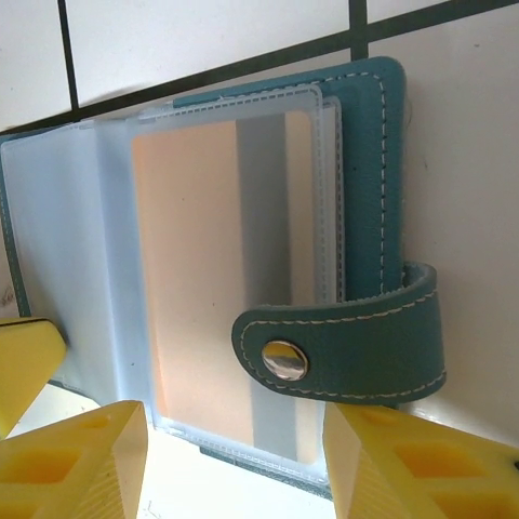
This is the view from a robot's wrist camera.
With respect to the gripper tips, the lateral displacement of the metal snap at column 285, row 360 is 1cm to the right.
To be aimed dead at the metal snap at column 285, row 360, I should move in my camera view up.
